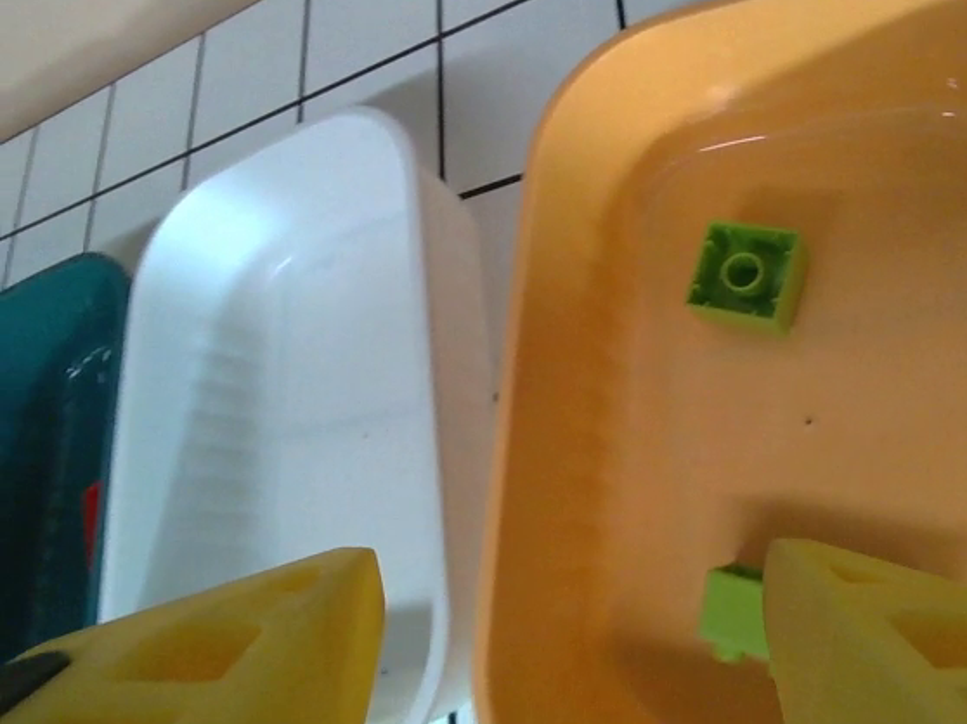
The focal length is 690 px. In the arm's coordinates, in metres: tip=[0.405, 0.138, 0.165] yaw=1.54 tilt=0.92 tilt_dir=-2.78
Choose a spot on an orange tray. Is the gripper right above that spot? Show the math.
Orange tray: pixel (572, 340)
Spot straight below the gripper: (755, 580)
Error right in the image ≈ -0.053 m
Error up in the image ≈ 0.079 m
Image right, in the arm's axes = (cos(yaw), sin(yaw)) = (cos(1.54), sin(1.54)) = (0.031, 1.000)
Image up, in the arm's axes = (-sin(yaw), cos(yaw)) = (-1.000, 0.031)
Move = error right · image right + error up · image up = -0.053 · (0.031, 1.000) + 0.079 · (-1.000, 0.031) = (-0.081, -0.051) m
Goal = tip + move = (0.405, 0.138) + (-0.081, -0.051) = (0.324, 0.087) m
Length of the move = √((-0.081)² + (-0.051)²) = 0.096 m
Lined up (within 0.02 m)? 0.096 ≥ 0.02, so no
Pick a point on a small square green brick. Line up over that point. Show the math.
Small square green brick: pixel (746, 272)
Spot straight below the gripper: (755, 580)
Error right in the image ≈ 0.005 m
Error up in the image ≈ 0.098 m
Image right, in the arm's axes = (cos(yaw), sin(yaw)) = (cos(1.54), sin(1.54)) = (0.031, 1.000)
Image up, in the arm's axes = (-sin(yaw), cos(yaw)) = (-1.000, 0.031)
Move = error right · image right + error up · image up = 0.005 · (0.031, 1.000) + 0.098 · (-1.000, 0.031) = (-0.098, 0.008) m
Goal = tip + move = (0.405, 0.138) + (-0.098, 0.008) = (0.307, 0.146) m
Length of the move = √((-0.098)² + 0.008²) = 0.098 m
Already lined up (within 0.02 m)? 0.098 ≥ 0.02, so no
